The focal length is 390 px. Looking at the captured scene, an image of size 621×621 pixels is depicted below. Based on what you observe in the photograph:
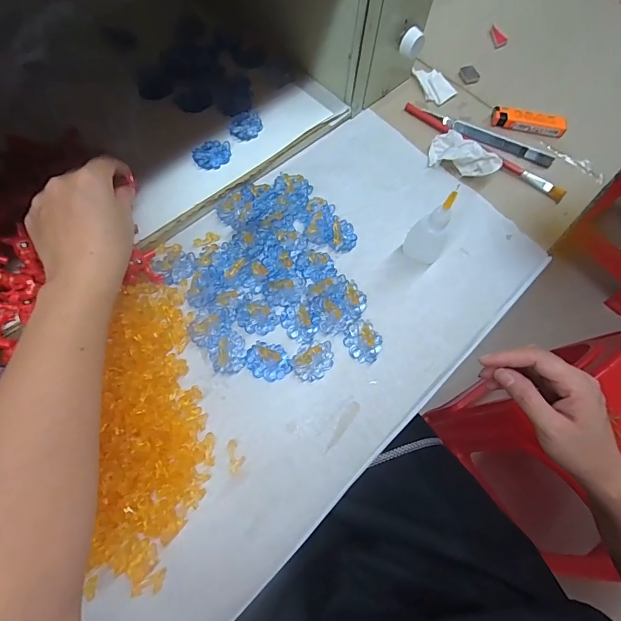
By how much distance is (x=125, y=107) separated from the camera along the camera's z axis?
389 mm

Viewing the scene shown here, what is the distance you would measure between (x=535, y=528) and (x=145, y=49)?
1.008 metres

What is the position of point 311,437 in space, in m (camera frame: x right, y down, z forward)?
(0.001, 0.100, 0.307)

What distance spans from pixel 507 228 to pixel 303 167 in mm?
217

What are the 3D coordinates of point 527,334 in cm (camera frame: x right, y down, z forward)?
(77.5, 8.4, 139.0)

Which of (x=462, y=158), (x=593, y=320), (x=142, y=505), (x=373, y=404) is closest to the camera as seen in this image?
(x=142, y=505)

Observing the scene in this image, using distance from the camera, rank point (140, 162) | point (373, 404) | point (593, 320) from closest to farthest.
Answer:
point (373, 404)
point (140, 162)
point (593, 320)

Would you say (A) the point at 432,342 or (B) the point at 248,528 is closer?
(B) the point at 248,528

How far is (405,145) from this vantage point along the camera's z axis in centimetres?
43.3

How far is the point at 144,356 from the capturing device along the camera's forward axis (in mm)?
309

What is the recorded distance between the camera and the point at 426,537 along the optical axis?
0.373m

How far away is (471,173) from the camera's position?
1.337 feet

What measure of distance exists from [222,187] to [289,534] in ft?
0.991

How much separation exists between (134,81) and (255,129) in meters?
0.136

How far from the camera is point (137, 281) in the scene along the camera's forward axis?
0.342 m

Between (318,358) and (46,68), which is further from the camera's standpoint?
(46,68)

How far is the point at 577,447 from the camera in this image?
0.914ft

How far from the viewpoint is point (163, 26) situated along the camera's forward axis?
17.46 inches

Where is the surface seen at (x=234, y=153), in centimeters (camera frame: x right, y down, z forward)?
(-7.6, -15.7, 38.7)

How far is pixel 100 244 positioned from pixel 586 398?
358 mm

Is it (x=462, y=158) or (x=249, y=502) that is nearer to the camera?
(x=249, y=502)

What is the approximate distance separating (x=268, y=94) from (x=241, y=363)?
0.290 m

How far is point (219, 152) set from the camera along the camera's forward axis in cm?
38.3
